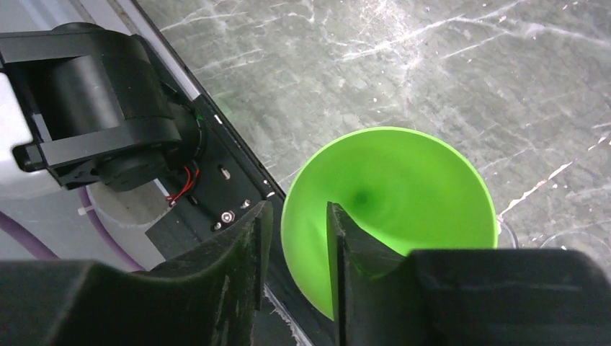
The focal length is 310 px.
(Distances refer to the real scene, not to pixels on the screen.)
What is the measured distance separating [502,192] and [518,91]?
0.296ft

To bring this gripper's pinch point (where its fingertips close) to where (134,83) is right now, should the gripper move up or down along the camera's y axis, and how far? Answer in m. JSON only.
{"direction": "up", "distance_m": 0.066}

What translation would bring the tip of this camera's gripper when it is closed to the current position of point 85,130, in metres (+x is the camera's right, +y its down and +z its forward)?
(-0.105, -0.039, 0.003)

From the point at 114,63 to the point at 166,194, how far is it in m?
0.158

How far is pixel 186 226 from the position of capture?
292 mm

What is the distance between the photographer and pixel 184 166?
0.900ft

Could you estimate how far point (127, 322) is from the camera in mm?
37

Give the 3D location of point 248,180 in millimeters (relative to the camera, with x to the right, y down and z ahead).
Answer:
(-57, 8, 285)

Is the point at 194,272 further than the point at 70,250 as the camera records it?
No

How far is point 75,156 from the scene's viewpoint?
0.471ft

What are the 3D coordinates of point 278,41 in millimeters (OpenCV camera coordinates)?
(-30, -120, 287)

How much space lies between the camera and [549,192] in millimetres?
272

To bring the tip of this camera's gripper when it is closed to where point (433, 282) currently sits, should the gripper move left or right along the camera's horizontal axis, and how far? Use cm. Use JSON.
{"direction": "right", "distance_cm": 1.8}

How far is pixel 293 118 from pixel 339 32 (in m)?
0.088

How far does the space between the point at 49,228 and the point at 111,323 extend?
35.2 cm

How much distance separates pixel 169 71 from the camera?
0.965 feet

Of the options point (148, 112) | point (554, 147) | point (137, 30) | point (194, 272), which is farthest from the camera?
point (137, 30)

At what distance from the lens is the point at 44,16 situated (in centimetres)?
30.0

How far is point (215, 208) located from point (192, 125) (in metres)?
0.078

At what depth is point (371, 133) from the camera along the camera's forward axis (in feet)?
0.420

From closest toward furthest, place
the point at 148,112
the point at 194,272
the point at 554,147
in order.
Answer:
the point at 194,272 < the point at 148,112 < the point at 554,147

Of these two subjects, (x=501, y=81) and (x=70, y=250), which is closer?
(x=501, y=81)

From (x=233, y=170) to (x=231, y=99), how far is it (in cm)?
6.6

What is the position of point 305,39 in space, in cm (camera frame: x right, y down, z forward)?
(-0.5, -12.1, 28.5)

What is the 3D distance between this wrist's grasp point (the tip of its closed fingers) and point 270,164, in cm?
14.7

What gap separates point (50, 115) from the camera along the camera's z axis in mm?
148

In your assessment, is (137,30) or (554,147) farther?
(137,30)
